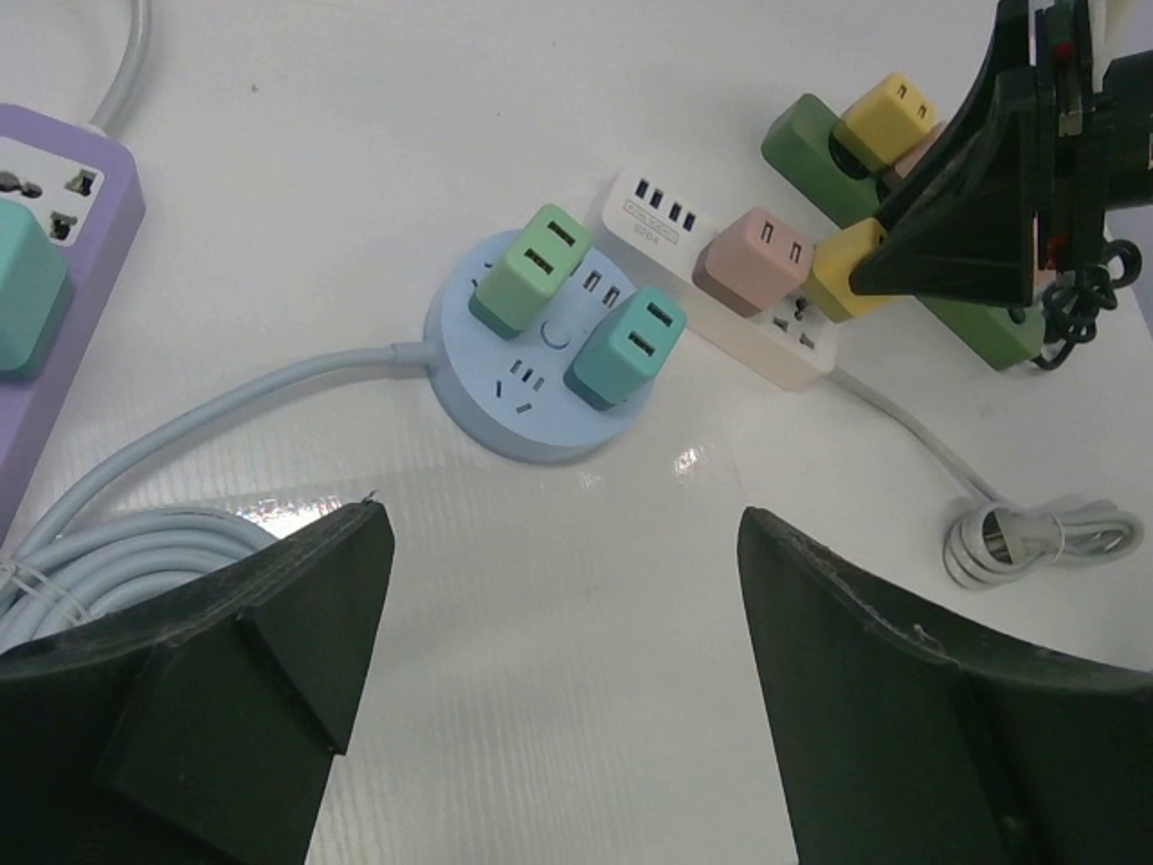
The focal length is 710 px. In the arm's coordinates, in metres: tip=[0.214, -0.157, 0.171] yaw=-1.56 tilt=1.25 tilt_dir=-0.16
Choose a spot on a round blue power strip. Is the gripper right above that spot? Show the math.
Round blue power strip: at (498, 386)
Where the gripper would land: (401, 589)
Gap right in the picture ~ 0.028 m
Gap up in the picture ~ 0.086 m
Picture right, in the arm's axes = (cos(yaw), sin(yaw)) = (cos(-1.56), sin(-1.56)) = (0.011, -1.000)
Picture up, in the arm's axes = (-sin(yaw), cos(yaw)) = (1.000, 0.011)
Move = gap right * picture right + gap up * picture up = 0.028 * (0.011, -1.000) + 0.086 * (1.000, 0.011) = (0.086, -0.027) m
New position = tip + move = (0.214, -0.157) + (0.086, -0.027) = (0.300, -0.184) m
Length of the move = sqrt(0.086**2 + (-0.027)**2) = 0.090 m
Lined up (within 0.02 m)? 0.090 >= 0.02, so no
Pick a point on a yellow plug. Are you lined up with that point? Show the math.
Yellow plug: at (890, 118)
Where the gripper would land: (401, 589)
Gap right in the picture ~ 0.252 m
Gap up in the picture ~ 0.286 m
Picture right, in the arm's axes = (cos(yaw), sin(yaw)) = (cos(-1.56), sin(-1.56)) = (0.011, -1.000)
Picture up, in the arm's axes = (-sin(yaw), cos(yaw)) = (1.000, 0.011)
Move = gap right * picture right + gap up * picture up = 0.252 * (0.011, -1.000) + 0.286 * (1.000, 0.011) = (0.289, -0.249) m
New position = tip + move = (0.214, -0.157) + (0.289, -0.249) = (0.503, -0.406) m
Length of the move = sqrt(0.289**2 + (-0.249)**2) = 0.381 m
Lined up (within 0.02 m)? 0.381 >= 0.02, so no
